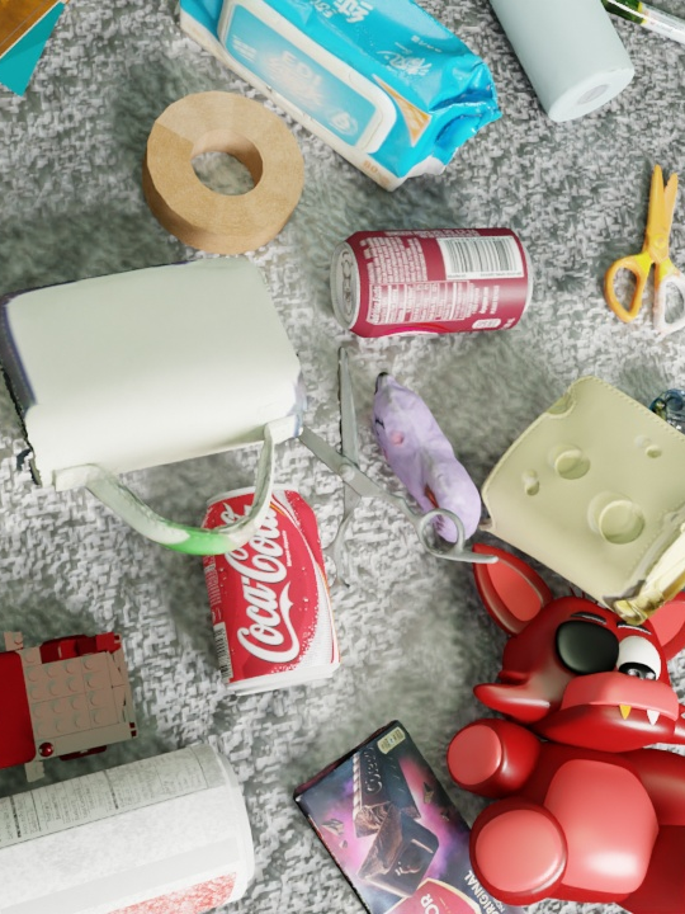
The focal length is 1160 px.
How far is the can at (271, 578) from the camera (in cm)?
62.8
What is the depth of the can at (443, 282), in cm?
70.9
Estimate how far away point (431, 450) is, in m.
0.658
